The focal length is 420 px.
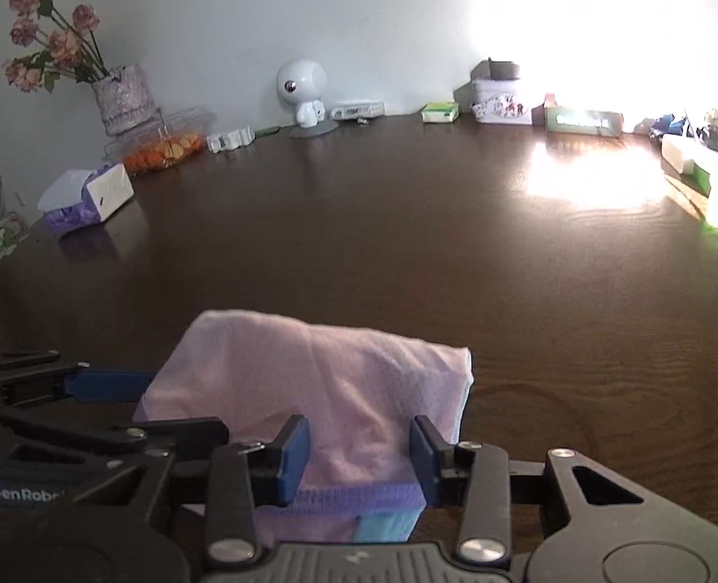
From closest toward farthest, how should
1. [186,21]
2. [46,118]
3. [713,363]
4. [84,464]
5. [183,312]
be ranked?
[84,464] < [713,363] < [183,312] < [186,21] < [46,118]

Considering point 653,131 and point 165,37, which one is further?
point 165,37

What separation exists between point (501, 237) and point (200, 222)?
13.00 inches

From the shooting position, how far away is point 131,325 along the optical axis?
320mm

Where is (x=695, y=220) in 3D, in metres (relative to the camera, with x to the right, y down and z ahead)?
(0.296, -0.069, 0.287)

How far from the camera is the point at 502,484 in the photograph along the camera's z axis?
0.248 ft

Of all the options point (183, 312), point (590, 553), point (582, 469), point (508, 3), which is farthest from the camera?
point (508, 3)

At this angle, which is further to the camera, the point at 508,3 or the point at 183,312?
the point at 508,3

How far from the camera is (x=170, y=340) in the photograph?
0.949 feet

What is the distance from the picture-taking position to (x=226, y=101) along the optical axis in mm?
827

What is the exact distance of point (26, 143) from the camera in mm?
1331

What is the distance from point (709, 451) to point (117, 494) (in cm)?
22.6

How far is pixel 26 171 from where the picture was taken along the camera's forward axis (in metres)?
1.45

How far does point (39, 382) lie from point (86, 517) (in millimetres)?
174

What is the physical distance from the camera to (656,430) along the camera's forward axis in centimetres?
15.7

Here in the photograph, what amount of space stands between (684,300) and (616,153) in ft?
0.94

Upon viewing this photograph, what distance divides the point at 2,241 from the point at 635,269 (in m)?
2.35

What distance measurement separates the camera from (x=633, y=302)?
0.748 ft

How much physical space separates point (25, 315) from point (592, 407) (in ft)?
1.84

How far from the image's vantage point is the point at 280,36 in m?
0.69

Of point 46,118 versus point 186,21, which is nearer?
point 186,21

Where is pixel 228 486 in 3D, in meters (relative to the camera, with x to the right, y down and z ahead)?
(-0.025, 0.037, 0.073)

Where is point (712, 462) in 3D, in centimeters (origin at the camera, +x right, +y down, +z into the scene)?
(16.3, 7.4, 13.3)
